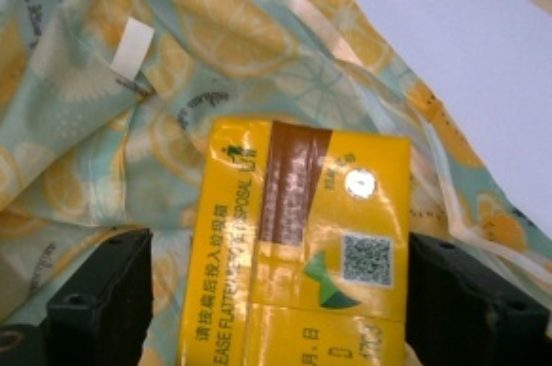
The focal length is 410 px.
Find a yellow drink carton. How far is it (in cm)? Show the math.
Pixel: (307, 283)
Edges: (189, 284), (406, 291)
Size in the image = sqrt((406 - 189)^2 + (291 - 284)^2) = 217 px
Real size ≈ 3.9 cm
Depth = focal length * real size / size in the image = 410 * 3.9 / 217 = 7.4 cm
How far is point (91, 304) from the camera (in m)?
0.067
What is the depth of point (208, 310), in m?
0.071
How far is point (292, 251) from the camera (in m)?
0.074
